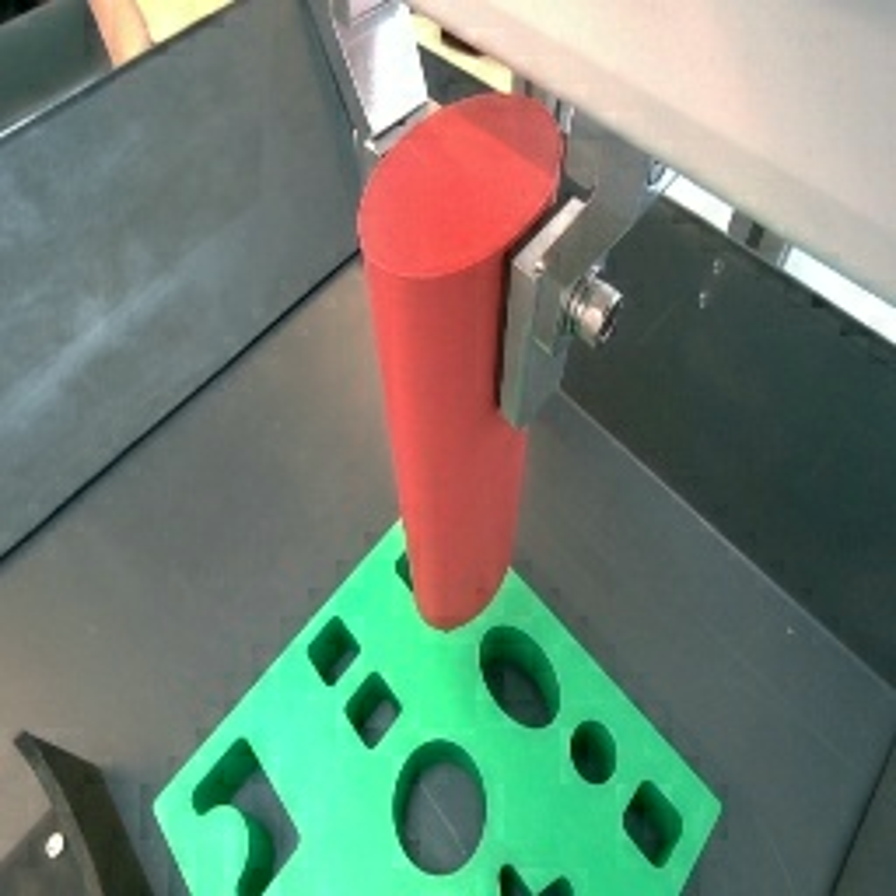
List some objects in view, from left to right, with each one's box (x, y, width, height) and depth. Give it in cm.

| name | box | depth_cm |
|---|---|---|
| black plastic part | [0, 732, 150, 164] | 30.6 |
| green board with holes | [154, 525, 567, 371] | 31.5 |

